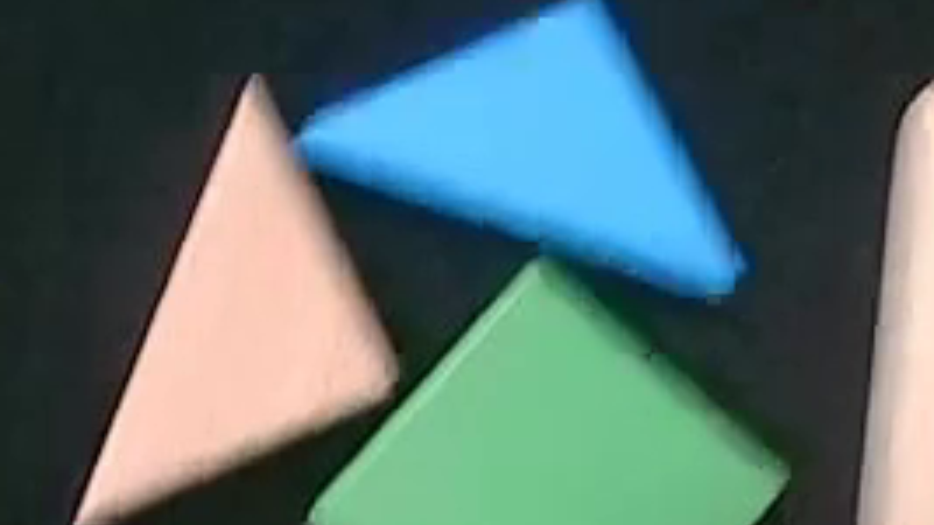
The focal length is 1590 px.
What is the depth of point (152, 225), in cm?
16.5
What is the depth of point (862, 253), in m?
0.174
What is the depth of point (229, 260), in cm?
15.8
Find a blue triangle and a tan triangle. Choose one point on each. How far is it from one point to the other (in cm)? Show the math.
Blue triangle: pixel (529, 134), depth ≈ 16.3 cm
Tan triangle: pixel (267, 344), depth ≈ 15.8 cm
Gap in the image plane ≈ 3.4 cm
Depth gap = 16.3 - 15.8 = 0.5 cm
Total distance = sqrt(gap in the image plane^2 + depth gap^2) = sqrt(3.4^2 + 0.5^2) = 3.4 cm
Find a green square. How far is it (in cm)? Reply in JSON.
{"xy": [554, 495], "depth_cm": 16.0}
